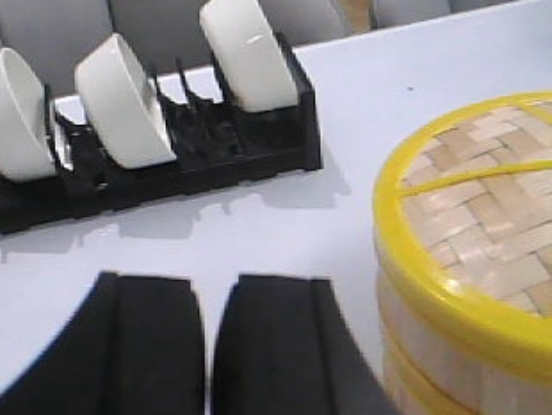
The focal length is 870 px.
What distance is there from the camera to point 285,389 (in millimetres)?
90

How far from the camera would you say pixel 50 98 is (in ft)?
2.496

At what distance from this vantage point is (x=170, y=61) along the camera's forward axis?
103.2 centimetres

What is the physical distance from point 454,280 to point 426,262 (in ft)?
0.058

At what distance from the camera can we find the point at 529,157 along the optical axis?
1.510ft

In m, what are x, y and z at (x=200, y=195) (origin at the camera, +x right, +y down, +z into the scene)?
(-0.063, -0.010, 0.730)

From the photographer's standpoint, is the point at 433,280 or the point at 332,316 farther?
the point at 433,280

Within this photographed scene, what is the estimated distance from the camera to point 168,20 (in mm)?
1016

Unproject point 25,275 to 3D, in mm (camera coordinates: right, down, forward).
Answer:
(-193, 52, 669)

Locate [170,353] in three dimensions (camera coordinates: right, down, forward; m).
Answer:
(-0.012, 0.016, 0.095)

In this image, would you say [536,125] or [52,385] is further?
[536,125]

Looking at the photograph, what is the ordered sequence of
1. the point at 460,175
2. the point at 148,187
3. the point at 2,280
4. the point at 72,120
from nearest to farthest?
the point at 460,175
the point at 2,280
the point at 148,187
the point at 72,120

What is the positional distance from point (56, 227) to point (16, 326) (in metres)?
0.116

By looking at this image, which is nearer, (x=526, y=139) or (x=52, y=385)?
(x=52, y=385)

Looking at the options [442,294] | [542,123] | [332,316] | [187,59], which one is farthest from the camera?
[187,59]

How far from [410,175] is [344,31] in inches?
19.63

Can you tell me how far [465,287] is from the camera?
0.409 meters

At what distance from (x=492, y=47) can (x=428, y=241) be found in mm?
501

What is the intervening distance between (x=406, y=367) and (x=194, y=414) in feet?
1.287

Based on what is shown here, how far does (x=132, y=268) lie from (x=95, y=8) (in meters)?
0.459

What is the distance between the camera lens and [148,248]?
68.1 cm

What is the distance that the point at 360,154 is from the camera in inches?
29.82

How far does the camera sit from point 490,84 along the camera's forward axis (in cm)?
82.8
